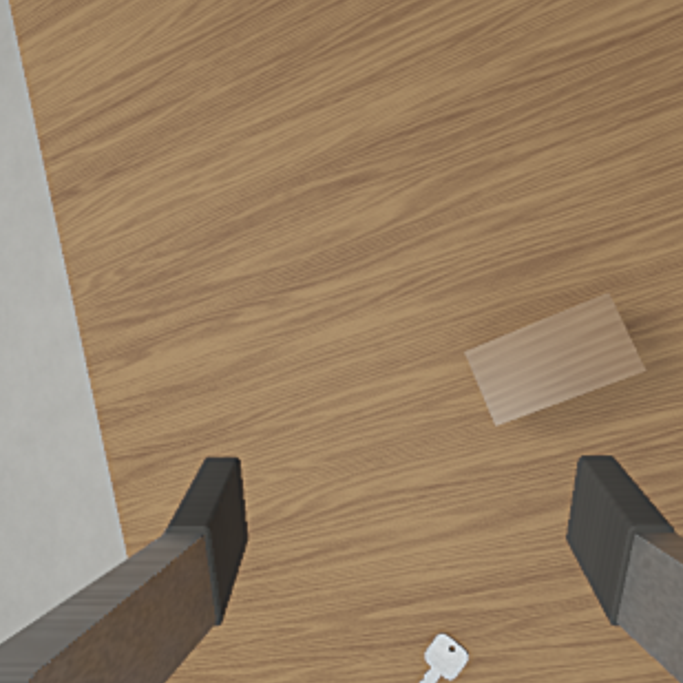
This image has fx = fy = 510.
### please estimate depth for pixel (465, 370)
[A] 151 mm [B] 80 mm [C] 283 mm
[C]

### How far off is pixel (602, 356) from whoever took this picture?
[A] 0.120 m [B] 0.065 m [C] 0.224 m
[C]

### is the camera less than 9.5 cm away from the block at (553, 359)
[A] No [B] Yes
[A]

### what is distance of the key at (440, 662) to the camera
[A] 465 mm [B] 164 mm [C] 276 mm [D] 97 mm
[C]

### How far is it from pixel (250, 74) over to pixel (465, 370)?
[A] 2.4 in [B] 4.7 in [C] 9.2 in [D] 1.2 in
[C]

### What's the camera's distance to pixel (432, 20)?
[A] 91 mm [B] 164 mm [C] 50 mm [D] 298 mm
[D]

